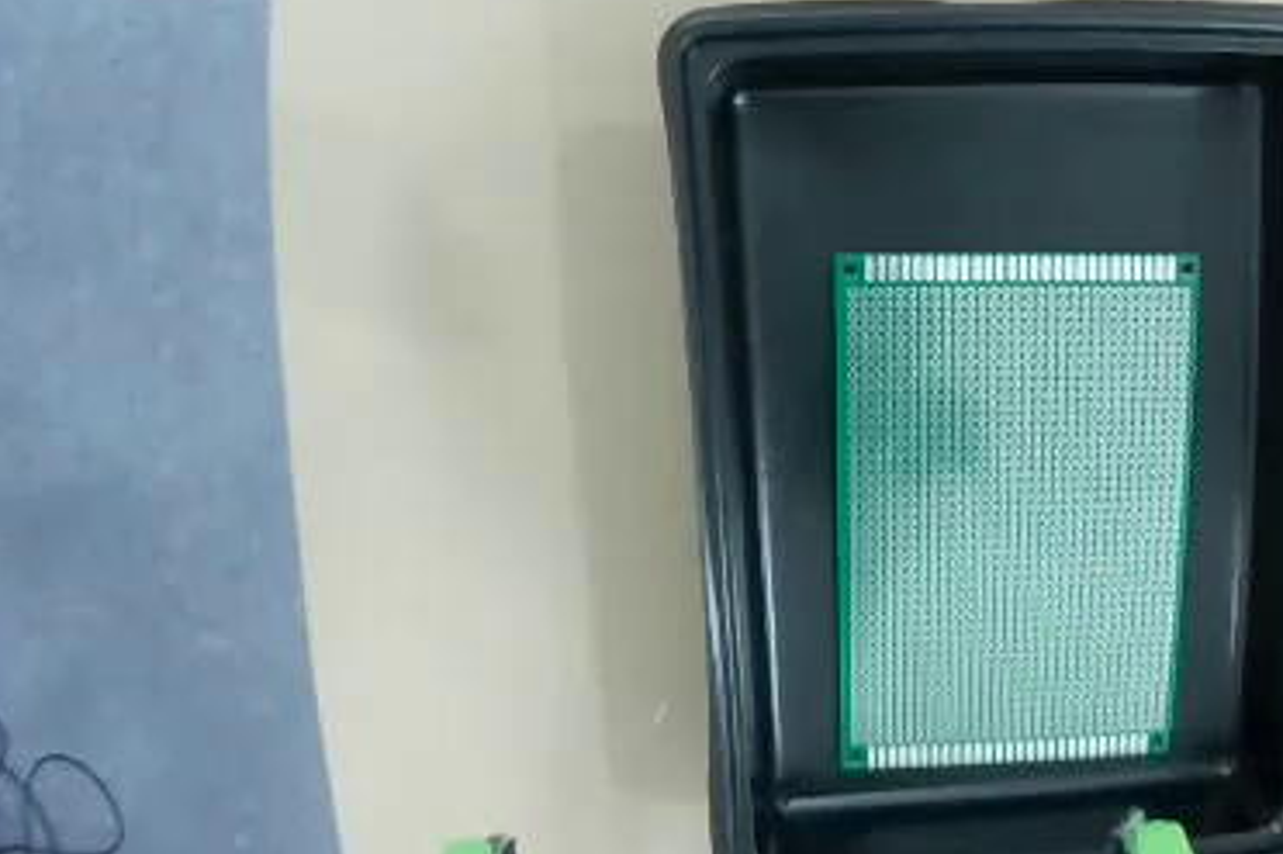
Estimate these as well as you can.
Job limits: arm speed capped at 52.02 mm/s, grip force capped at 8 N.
Looking at the BCB at (1021, 513), how wide is it (mm)?
79

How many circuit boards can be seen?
There is one circuit board.

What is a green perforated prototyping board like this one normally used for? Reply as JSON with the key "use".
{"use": "mounting and soldering electronic components to build circuits"}

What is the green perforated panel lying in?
It is lying in a black tray.

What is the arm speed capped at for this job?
The arm speed is capped at 52.02 mm/s.

